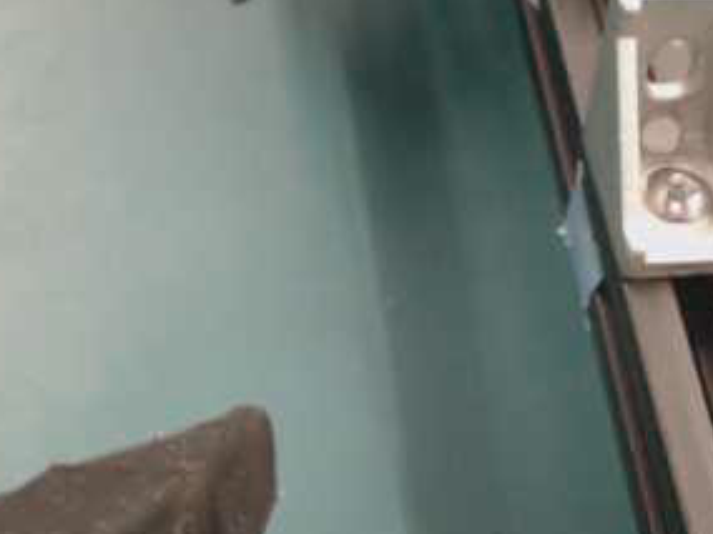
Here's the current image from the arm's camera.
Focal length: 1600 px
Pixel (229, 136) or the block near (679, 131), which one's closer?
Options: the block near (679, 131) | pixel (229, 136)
the block near (679, 131)

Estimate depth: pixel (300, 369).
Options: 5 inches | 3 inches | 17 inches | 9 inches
9 inches

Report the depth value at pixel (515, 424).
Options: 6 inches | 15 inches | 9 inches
9 inches

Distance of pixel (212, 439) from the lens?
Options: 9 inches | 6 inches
6 inches

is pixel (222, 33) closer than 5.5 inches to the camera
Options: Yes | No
No

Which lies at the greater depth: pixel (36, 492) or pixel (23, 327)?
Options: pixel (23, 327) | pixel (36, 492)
pixel (23, 327)

